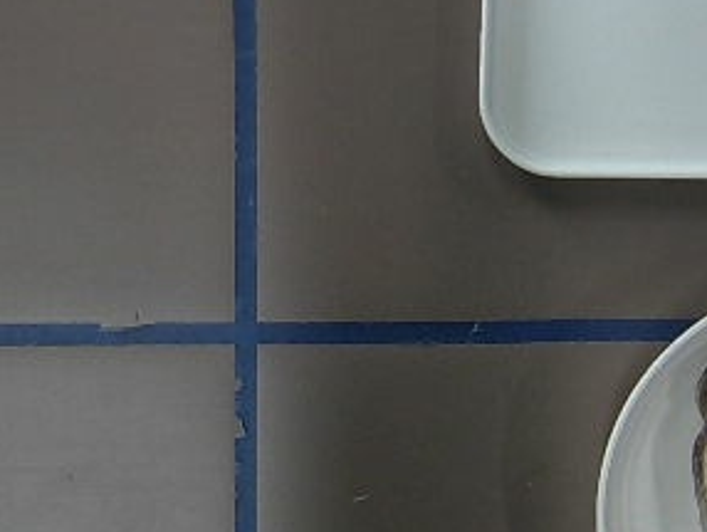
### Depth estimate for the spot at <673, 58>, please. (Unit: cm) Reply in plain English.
The camera sees the spot at <673, 58> at a depth of 51.0 centimeters.

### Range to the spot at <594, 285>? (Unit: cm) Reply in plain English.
The scene depth at the spot at <594, 285> is 51.2 centimeters.

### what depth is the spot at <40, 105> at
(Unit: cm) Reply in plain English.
The spot at <40, 105> lies at roughly 49.0 centimeters from the camera.

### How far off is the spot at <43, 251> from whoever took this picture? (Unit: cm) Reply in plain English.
The camera is separated from the spot at <43, 251> by 49.2 centimeters.

